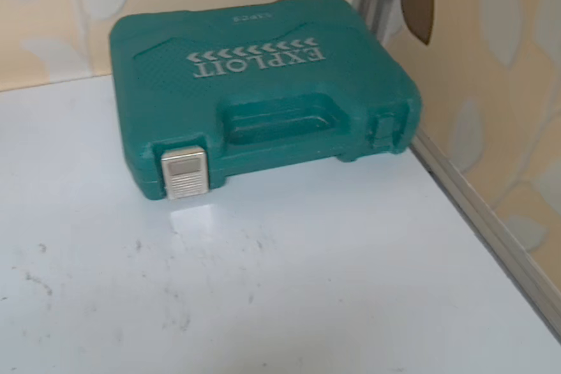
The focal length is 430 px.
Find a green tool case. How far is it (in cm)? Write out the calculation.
Position in the image: (250, 89)
Edges: (118, 111), (402, 69)
Span in pixels = sqrt((402 - 118)^2 + (111 - 69)^2) = 287 px
Real span: about 25.0 cm
Depth = focal length * real span / span in pixels = 430 * 25.0 / 287 = 37.5 cm
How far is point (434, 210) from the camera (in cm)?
35.9
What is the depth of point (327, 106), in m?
0.368
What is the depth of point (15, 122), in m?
0.415
